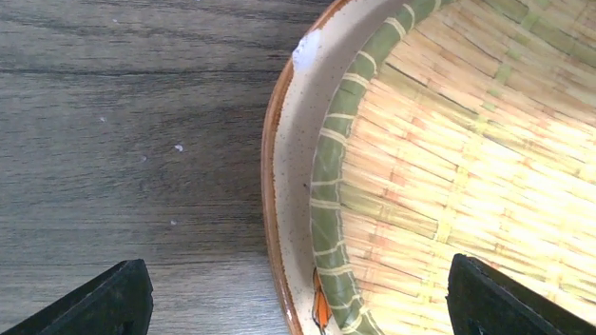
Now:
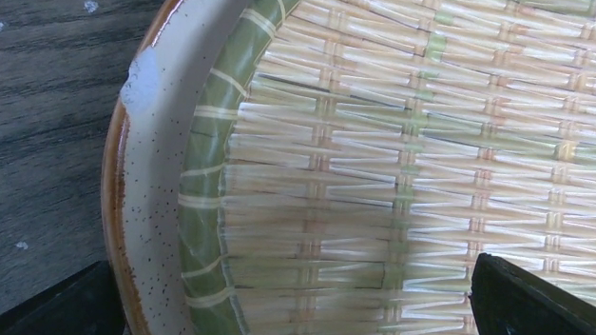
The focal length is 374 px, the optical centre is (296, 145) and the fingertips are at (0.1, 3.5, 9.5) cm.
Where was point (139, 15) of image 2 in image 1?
[295, 6]
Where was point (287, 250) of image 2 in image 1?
[377, 190]
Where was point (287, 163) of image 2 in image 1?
[389, 128]
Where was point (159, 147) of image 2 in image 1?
[305, 97]
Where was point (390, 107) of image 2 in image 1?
[463, 108]
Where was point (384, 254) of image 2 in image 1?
[439, 215]
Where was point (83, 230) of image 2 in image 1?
[221, 148]
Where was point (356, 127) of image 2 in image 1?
[438, 116]
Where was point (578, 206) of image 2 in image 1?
[589, 217]
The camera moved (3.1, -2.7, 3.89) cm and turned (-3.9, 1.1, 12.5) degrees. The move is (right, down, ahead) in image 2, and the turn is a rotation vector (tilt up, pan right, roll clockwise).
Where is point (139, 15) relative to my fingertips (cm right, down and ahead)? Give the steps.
Match in image 1: (295, 6)
Lens distortion: small
With the camera's turn undone = (295, 6) rotated by (3.9, -1.1, -12.5) degrees = (254, -19)
Parallax in x = 254 - 139 = 115 px
Pixels from centre = 254 - 296 = -42 px
Depth = (focal length · move right - pixels from centre · move ahead) / parallax = (374 · 3.1 - (-42) · 3.89) / 115 = (1159.4 - (-163.38)) / 115 = 1322.78 / 115 = 11.5 cm
Right of the camera = (x - centre x) · depth / focal length = (139 - 296) · 11.5 / 374 = -4.8 cm
Down from the camera = (y - centre y) · depth / focal length = (15 - 145) · 11.5 / 374 = -4.0 cm
From the fingertips = (right, down, depth) - fingertips = (-4.8, -4.0, 11.5) - (0.1, 3.5, 9.5) = (-4.9, -7.5, 2.0) cm
Between the fingers? no
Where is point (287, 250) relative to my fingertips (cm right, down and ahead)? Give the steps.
Match in image 1: (377, 190)
Lens distortion: small
With the camera's turn undone = (377, 190) rotated by (3.9, -1.1, -12.5) degrees = (374, 147)
Parallax in y = 147 - 250 = -103 px
Pixels from centre = 147 - 145 = 2 px
Depth = (focal length · move down - pixels from centre · move ahead) / parallax = (374 · (-2.7) - 2 · 3.89) / (-103) = (-1009.8 - 7.78) / (-103) = -1017.58 / (-103) = 9.9 cm
Right of the camera = (x - centre x) · depth / focal length = (287 - 296) · 9.9 / 374 = -0.2 cm
Down from the camera = (y - centre y) · depth / focal length = (250 - 145) · 9.9 / 374 = 2.8 cm
From the fingertips = (right, down, depth) - fingertips = (-0.2, 2.8, 9.9) - (0.1, 3.5, 9.5) = (-0.3, -0.7, 0.4) cm
Between the fingers? maybe
